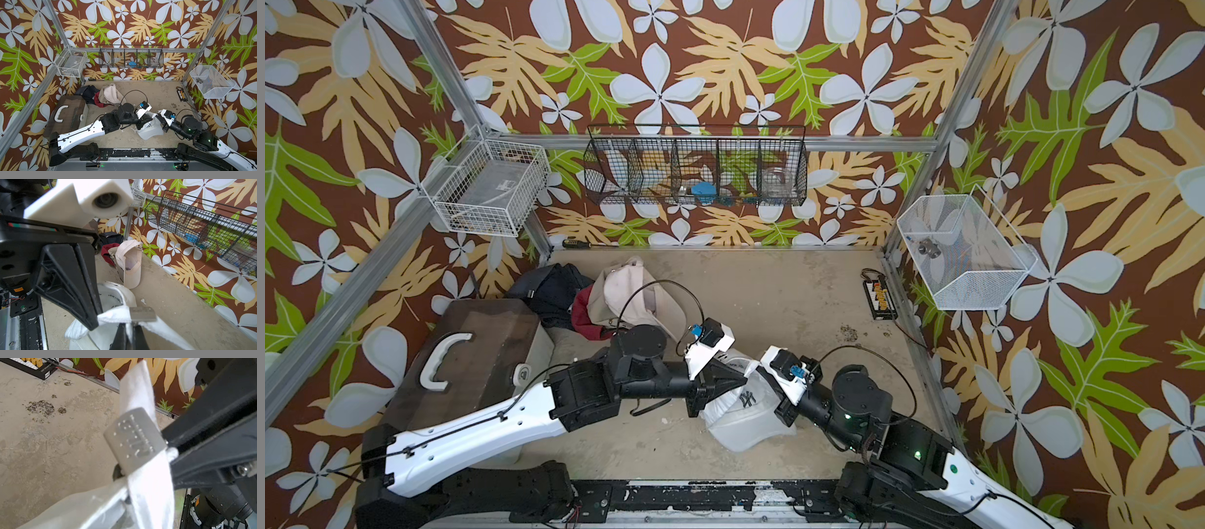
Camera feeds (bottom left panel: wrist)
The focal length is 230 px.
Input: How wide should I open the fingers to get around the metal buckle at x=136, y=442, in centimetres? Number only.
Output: 2.0
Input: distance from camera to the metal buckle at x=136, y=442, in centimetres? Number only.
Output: 8.8
